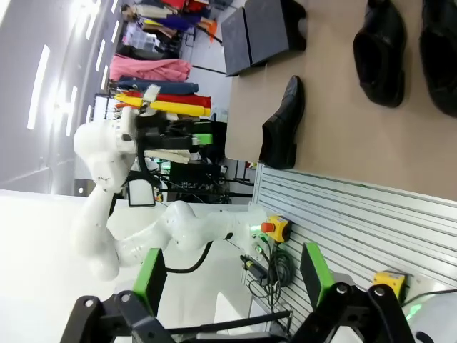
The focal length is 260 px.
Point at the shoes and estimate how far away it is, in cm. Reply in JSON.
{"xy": [282, 125], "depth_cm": 67.3}
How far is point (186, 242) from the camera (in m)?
0.896
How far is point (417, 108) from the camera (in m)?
0.382
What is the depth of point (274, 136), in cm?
68.1
